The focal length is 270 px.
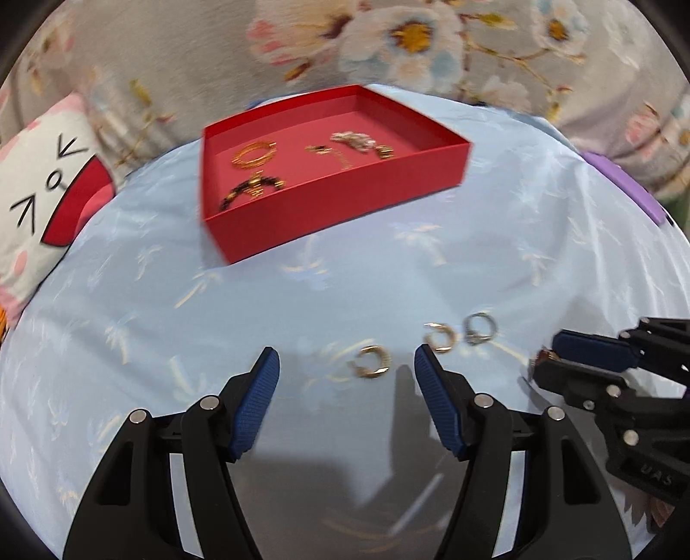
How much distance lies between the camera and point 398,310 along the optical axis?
6.30 inches

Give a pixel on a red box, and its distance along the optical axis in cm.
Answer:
(345, 202), 20.4 cm

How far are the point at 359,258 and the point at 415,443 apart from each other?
12.9 cm

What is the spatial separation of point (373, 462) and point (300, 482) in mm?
36

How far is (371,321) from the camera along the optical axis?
15.6cm

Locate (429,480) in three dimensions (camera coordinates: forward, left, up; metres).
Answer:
(0.093, -0.039, -0.093)

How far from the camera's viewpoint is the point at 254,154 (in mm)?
309

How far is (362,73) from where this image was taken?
0.351 meters

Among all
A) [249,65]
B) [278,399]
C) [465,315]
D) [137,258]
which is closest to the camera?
[278,399]

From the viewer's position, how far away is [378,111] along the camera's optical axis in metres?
0.323

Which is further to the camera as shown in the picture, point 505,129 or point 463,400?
point 505,129

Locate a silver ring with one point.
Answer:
[479, 329]

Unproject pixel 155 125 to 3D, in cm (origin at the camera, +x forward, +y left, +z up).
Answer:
(34.6, 36.4, 29.6)

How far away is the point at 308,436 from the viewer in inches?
4.44

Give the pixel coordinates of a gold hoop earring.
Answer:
(370, 362)

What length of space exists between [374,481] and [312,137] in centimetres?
37.0

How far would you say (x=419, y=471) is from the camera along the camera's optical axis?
0.097 m

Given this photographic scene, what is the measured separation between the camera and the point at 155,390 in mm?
127

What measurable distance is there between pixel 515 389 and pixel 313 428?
0.363 feet

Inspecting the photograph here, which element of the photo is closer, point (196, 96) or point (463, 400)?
point (463, 400)
